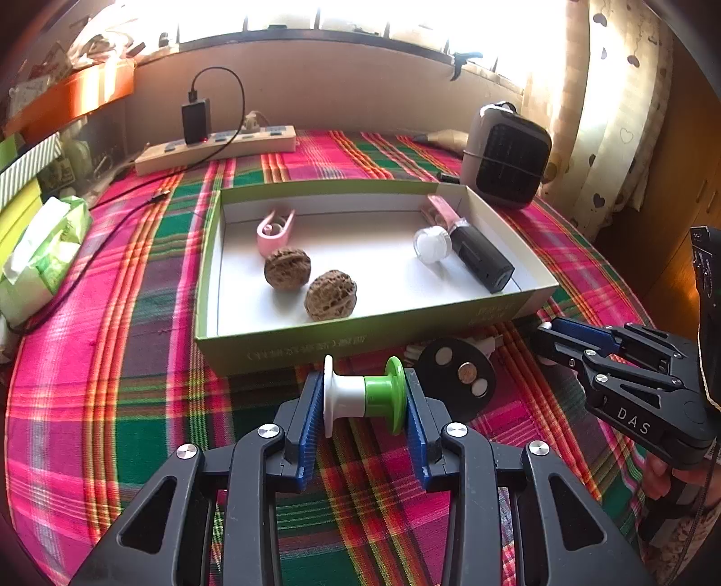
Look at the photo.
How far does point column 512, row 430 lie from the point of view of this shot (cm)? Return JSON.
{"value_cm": 13.4}
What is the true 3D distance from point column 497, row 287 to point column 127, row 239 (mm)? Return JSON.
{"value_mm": 335}
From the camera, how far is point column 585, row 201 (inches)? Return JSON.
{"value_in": 25.1}
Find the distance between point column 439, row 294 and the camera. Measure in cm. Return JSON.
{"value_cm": 19.6}
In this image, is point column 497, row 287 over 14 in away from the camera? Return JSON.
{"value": false}
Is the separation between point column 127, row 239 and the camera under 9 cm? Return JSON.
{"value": false}
